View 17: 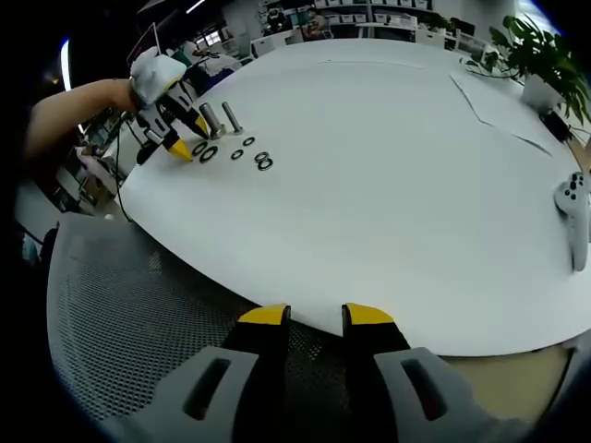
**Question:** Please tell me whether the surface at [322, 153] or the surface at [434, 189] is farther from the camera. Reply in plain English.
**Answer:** The surface at [322, 153] is deeper.

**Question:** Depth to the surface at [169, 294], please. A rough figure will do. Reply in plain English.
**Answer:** That's 6 inches.

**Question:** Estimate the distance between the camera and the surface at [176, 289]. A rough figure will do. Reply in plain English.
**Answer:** Its depth is about 6 inches.

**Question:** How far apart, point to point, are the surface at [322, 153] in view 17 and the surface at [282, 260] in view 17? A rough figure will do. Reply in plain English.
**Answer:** Around 5 inches, point to point.

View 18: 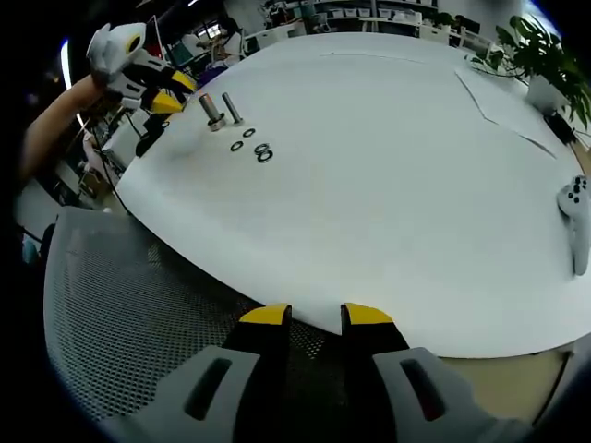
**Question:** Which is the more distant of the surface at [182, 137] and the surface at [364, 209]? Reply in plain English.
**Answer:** The surface at [182, 137] lies farther out.

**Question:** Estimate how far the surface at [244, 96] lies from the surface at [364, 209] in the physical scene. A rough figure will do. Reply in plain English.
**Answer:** 14 inches

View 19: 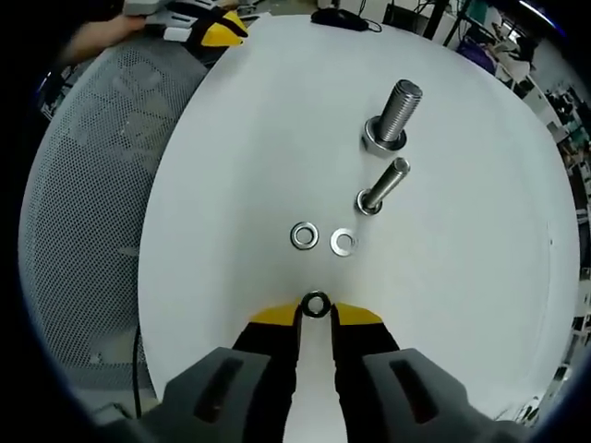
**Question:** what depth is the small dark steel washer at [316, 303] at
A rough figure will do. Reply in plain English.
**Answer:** Its depth is about 5 inches.

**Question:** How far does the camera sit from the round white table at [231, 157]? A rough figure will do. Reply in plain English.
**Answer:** It's roughly 6 inches from the lens.

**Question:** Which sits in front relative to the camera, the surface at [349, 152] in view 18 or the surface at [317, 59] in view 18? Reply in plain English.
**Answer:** It's the surface at [349, 152] in view 18.

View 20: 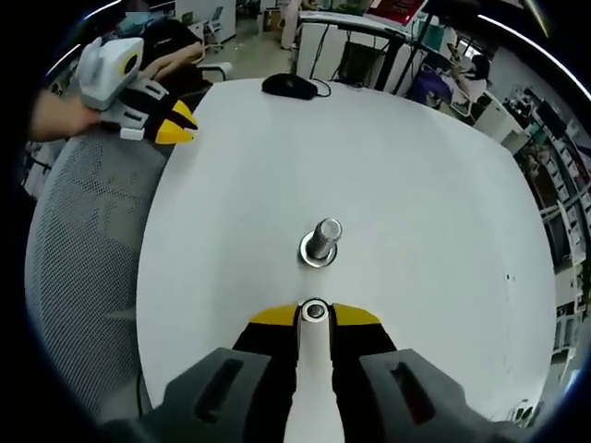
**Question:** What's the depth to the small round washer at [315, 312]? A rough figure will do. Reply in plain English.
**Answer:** Maybe 5 inches.

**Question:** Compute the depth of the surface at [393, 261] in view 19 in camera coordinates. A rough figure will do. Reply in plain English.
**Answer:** Looks like 5 inches.

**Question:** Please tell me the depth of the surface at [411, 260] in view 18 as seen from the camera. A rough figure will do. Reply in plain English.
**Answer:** I'd say 5 inches.

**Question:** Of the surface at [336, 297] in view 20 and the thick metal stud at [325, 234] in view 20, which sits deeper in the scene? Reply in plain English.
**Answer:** It's the surface at [336, 297] in view 20.

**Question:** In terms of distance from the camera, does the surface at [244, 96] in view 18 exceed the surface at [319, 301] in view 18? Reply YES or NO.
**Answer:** YES

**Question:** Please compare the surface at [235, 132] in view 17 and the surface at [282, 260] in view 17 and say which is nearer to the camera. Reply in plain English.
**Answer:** Should be the surface at [282, 260] in view 17.

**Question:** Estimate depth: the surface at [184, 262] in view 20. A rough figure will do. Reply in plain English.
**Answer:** It's 7 inches away.

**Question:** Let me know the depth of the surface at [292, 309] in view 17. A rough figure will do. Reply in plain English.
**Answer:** Around 5 inches.

